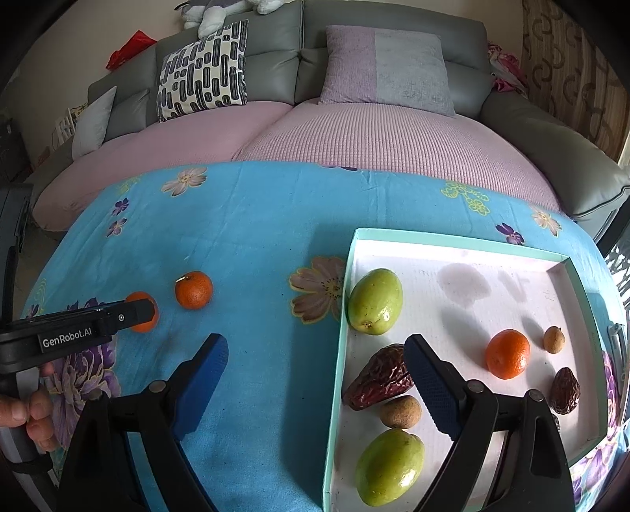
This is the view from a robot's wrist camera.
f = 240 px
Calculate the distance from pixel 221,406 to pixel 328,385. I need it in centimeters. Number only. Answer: 8.0
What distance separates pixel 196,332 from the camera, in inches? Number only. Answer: 7.3
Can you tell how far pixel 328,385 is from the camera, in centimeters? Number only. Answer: 15.7
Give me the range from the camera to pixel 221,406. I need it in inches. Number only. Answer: 5.8
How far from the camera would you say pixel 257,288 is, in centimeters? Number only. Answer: 21.3
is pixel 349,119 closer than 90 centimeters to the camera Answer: yes
